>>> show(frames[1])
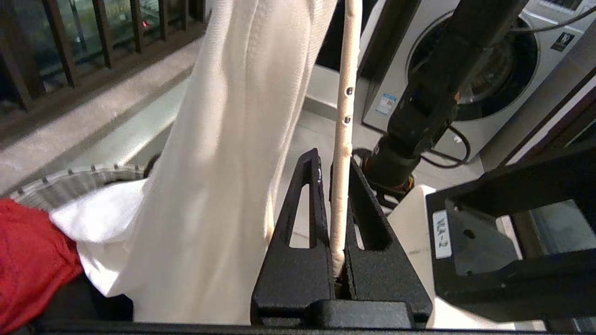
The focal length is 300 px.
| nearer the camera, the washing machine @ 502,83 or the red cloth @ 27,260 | The red cloth. |
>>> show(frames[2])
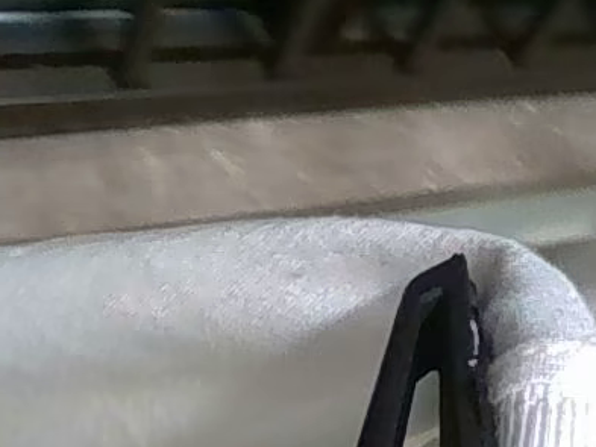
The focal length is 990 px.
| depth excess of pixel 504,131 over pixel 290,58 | 15 centimeters. |
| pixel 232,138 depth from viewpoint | 88 centimeters. |
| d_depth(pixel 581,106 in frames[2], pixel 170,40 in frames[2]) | 22 centimeters. |
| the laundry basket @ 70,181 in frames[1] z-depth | 58 centimeters. |
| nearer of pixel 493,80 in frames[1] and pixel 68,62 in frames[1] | Pixel 68,62 in frames[1]. |
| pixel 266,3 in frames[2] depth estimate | 85 centimeters. |
